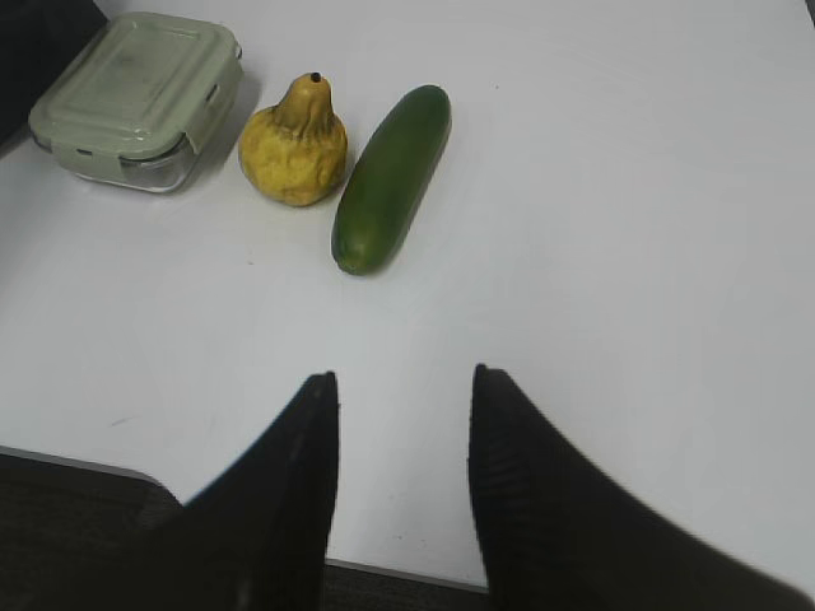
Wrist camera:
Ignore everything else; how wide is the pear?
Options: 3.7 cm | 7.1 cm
7.1 cm
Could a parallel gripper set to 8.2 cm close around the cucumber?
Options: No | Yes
Yes
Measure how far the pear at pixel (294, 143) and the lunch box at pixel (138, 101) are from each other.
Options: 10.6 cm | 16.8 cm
10.6 cm
